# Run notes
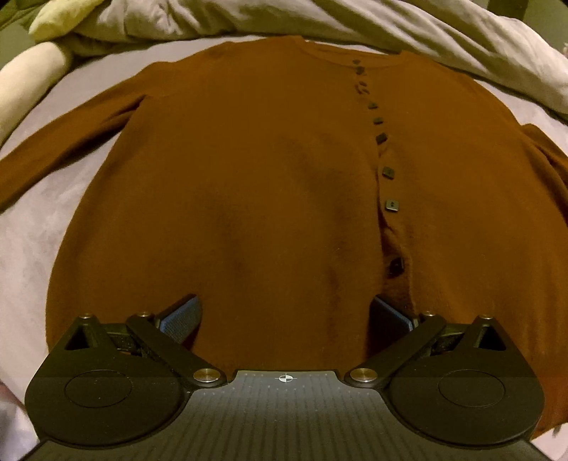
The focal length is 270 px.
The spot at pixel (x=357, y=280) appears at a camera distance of 132 mm.
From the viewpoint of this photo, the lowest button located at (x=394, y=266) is 132 mm away.
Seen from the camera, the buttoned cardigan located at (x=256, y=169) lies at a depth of 172 mm.
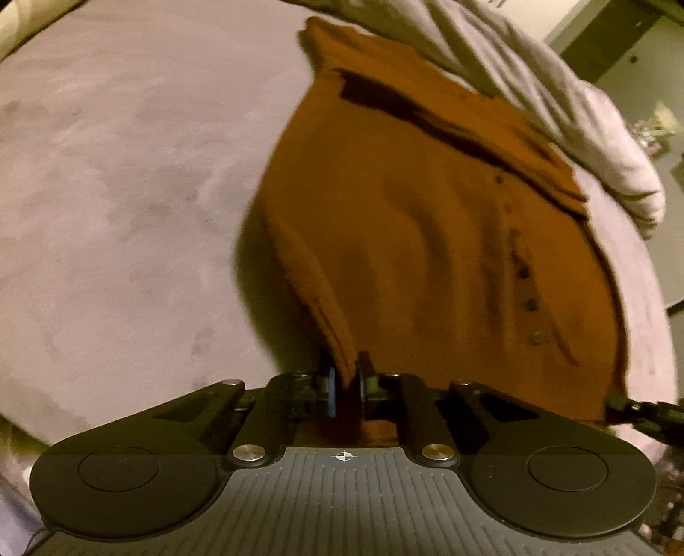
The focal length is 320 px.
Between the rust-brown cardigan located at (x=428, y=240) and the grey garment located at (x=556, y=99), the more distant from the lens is the grey garment.
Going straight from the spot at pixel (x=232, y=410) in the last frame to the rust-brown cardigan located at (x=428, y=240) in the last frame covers 180 mm.
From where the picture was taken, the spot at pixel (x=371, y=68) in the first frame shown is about 285 mm away.
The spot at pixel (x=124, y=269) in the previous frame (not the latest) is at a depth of 133 mm.
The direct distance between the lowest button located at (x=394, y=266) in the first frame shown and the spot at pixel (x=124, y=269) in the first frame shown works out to 153 mm.
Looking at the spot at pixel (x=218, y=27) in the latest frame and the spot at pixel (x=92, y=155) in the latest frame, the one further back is the spot at pixel (x=218, y=27) in the latest frame.
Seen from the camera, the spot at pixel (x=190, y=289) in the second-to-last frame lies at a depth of 132 mm.
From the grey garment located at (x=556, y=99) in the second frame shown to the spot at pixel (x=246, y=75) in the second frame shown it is 562 mm.
